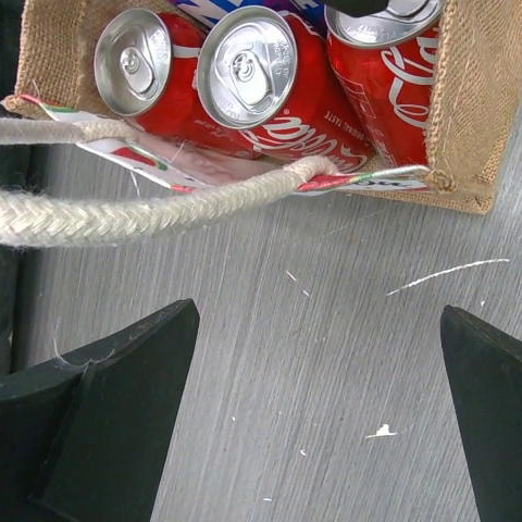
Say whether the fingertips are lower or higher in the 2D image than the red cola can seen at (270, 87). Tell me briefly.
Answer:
In the 2D image, the fingertips appear lower than the red cola can seen at (270, 87).
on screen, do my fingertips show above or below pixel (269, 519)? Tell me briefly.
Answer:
In the photo, the fingertips are above pixel (269, 519).
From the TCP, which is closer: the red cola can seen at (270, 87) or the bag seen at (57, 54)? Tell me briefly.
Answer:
the red cola can
